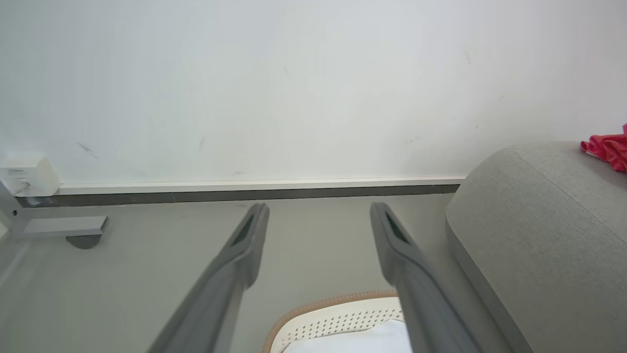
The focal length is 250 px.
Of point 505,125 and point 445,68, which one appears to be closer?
point 445,68

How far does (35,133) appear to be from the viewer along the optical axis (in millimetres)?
554

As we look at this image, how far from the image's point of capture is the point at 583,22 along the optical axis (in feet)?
1.947

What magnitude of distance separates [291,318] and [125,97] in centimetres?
56.7

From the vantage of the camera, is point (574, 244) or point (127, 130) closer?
point (574, 244)

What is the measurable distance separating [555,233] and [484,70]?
0.440 m

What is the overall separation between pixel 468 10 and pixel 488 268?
55.3cm

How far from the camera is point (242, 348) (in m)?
0.445

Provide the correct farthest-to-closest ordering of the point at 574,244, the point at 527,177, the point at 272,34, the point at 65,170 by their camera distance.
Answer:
the point at 65,170 → the point at 272,34 → the point at 527,177 → the point at 574,244

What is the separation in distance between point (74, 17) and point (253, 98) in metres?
0.349

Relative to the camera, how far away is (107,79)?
20.39 inches

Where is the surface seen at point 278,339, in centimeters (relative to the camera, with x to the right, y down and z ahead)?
(-5.3, 24.3, 36.1)

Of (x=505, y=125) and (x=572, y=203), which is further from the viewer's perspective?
(x=505, y=125)

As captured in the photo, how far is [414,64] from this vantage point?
1.980 feet

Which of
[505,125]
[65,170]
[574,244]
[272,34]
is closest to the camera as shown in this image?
[574,244]

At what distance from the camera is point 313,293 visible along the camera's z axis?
0.557 m

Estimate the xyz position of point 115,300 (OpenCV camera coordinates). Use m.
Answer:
(-0.413, 0.258, 0.499)

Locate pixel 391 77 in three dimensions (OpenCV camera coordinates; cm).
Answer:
(18.8, -23.7, 61.5)

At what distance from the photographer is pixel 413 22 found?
548mm

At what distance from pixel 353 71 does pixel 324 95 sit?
0.085 metres

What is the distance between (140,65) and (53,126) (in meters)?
0.266

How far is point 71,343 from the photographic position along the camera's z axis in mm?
425

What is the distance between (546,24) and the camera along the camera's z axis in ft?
1.925
